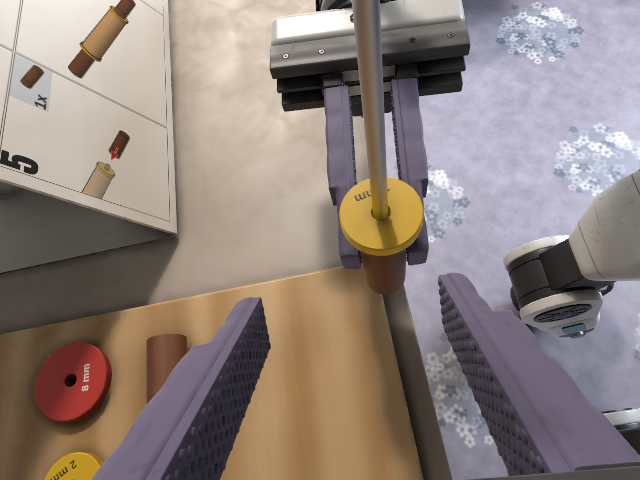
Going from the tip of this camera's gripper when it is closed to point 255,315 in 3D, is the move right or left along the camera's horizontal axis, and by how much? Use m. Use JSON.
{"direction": "left", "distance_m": 0.039}

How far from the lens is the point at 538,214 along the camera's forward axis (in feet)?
4.147

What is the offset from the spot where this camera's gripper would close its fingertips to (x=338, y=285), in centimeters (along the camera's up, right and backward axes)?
(-0.3, 0.0, -15.4)

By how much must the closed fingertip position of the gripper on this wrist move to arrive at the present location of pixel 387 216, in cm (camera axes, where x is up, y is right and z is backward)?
(4.3, 2.2, -4.6)

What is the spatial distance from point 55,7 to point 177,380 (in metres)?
0.391

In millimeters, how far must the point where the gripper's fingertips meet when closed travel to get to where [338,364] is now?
142

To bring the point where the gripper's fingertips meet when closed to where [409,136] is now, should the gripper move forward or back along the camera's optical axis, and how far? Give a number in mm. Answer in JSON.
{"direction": "forward", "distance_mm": 89}

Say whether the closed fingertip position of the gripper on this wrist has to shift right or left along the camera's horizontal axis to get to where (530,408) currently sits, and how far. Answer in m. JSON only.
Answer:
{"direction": "right", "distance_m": 0.032}

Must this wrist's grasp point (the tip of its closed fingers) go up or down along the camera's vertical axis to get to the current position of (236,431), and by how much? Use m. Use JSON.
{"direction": "down", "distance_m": 0.029}

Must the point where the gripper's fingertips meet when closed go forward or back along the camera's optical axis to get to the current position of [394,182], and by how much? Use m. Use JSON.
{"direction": "forward", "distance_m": 0.053}

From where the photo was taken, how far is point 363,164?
0.416 metres

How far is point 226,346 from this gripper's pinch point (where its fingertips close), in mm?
64

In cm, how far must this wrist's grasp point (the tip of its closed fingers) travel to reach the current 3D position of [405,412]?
14.6

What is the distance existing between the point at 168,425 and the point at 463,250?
120.8 centimetres

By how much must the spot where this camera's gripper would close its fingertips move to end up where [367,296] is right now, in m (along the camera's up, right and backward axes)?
(-0.011, 0.021, -0.148)

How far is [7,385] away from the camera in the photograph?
1.196 feet

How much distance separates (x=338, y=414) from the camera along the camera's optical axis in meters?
0.323

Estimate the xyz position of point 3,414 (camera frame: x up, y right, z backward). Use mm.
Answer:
(-129, -234, -356)

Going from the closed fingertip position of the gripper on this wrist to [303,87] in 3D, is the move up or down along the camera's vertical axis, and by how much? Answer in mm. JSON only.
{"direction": "up", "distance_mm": 136}

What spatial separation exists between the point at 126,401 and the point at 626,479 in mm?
344
